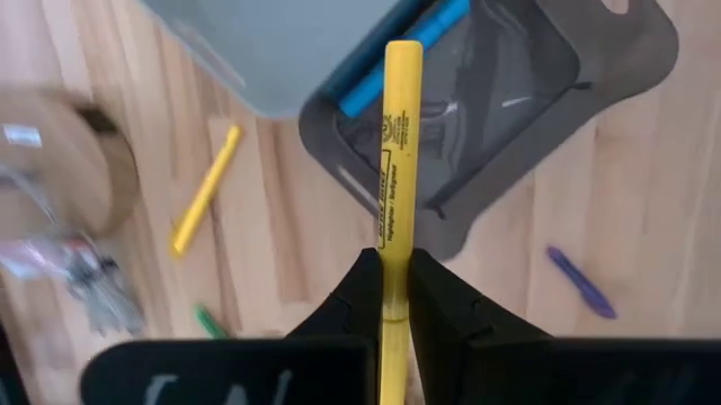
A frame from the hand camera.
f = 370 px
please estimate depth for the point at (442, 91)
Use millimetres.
290 mm.
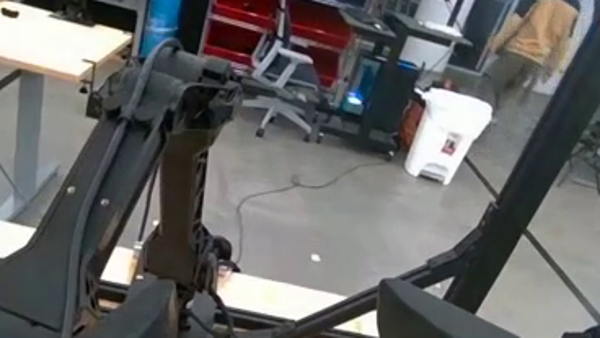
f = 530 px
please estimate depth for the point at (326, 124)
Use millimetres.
4296 mm.
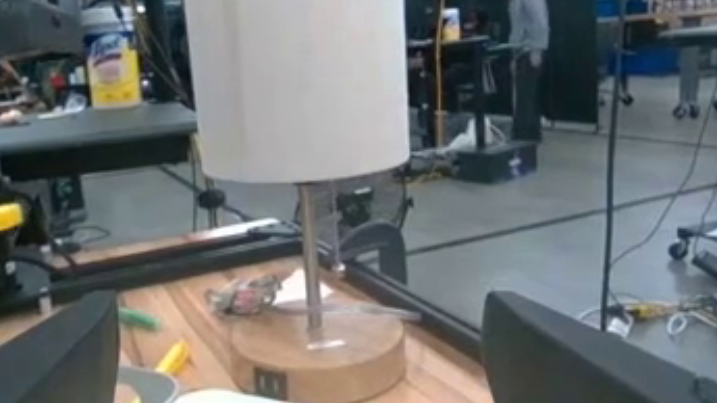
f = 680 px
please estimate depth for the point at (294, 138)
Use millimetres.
423 mm.
